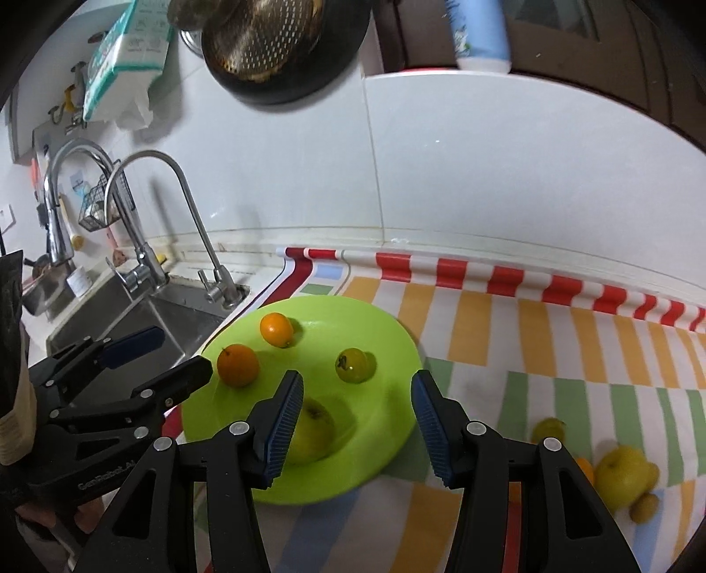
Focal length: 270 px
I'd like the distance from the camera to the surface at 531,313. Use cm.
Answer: It's about 25.8 cm away.
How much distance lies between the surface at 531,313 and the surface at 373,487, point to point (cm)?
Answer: It comes to 23.9 cm.
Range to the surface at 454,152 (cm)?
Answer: It's 23.4 cm away.
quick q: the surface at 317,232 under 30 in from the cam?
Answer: Yes.
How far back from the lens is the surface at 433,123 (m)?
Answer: I'd estimate 0.221 m.
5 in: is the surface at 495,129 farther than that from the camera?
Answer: Yes.
